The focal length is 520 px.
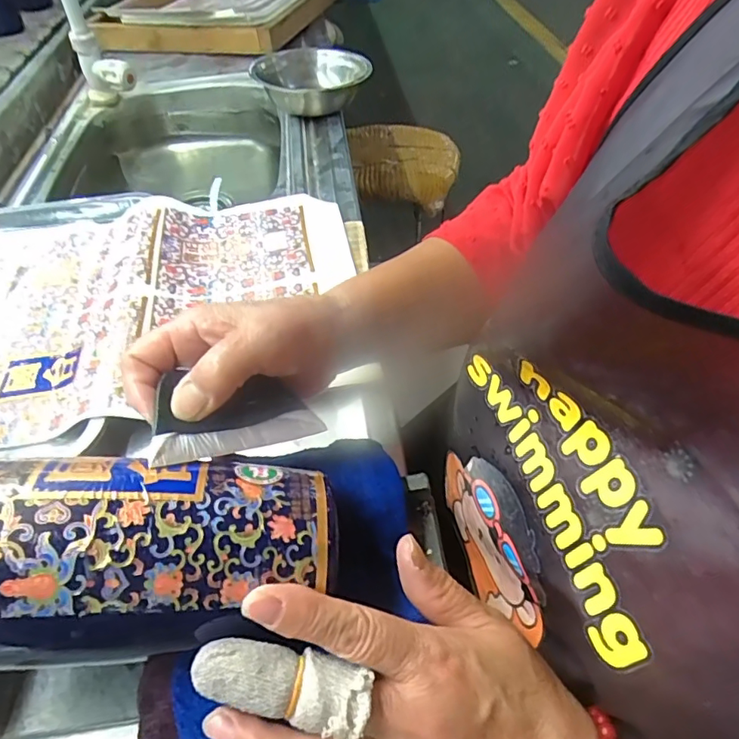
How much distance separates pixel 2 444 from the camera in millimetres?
377

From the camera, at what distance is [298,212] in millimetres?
559

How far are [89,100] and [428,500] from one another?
85.8cm

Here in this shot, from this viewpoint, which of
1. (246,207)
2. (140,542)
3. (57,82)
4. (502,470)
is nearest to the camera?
(140,542)

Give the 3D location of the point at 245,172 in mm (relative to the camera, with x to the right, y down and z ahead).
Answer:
(-189, -299, 794)

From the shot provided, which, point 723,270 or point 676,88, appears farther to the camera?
point 676,88

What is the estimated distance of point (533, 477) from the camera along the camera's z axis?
24.8 cm

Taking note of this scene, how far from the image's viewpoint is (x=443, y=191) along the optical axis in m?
1.108

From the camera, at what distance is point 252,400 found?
270 millimetres

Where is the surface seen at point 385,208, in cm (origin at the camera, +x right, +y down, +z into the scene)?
(3.3, -32.8, 106.3)

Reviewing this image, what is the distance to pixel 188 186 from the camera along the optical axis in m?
0.888

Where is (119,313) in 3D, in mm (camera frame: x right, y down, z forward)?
(-210, -47, 439)

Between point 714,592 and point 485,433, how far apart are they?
0.420 feet

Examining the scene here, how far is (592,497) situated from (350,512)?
122mm

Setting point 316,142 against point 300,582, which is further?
point 316,142

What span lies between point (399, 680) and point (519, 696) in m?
0.052

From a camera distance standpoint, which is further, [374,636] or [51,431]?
[51,431]

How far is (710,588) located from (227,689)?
0.174 metres

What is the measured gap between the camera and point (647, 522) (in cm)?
19.6

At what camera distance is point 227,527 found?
0.695 feet

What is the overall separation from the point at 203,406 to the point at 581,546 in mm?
178

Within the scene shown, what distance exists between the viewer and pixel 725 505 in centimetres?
17.3

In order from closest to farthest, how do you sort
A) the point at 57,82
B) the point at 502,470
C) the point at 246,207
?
the point at 502,470 → the point at 246,207 → the point at 57,82
